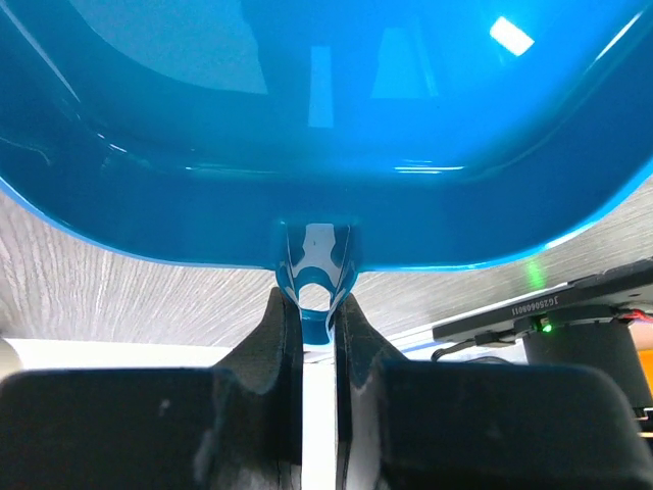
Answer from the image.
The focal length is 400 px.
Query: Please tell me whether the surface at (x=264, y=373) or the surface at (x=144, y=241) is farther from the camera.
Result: surface at (x=144, y=241)
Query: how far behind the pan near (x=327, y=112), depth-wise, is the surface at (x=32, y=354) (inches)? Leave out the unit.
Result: 9.6
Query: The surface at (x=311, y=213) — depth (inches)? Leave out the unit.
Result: 4.0
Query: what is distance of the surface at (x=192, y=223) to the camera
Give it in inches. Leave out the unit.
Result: 3.9
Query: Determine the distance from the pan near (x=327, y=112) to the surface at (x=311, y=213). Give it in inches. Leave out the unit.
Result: 1.0
